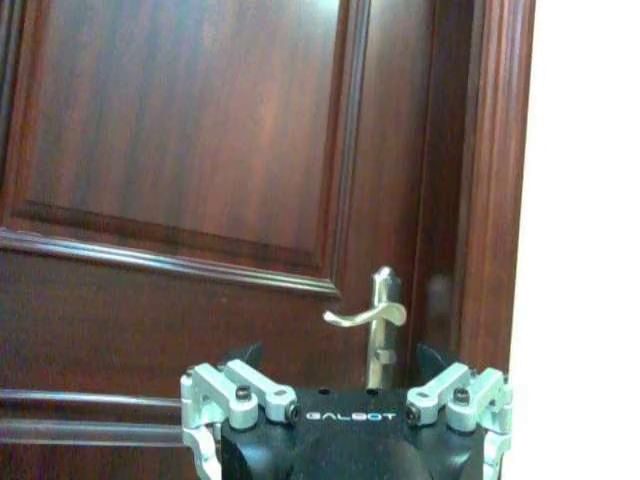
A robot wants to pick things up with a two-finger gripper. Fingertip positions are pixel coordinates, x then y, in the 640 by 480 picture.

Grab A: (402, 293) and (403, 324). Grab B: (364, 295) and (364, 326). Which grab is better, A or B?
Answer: B

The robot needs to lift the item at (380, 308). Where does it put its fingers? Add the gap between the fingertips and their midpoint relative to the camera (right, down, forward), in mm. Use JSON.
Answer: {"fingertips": [[358, 297], [358, 330]], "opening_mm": 34, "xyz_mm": [44, 73, 447]}

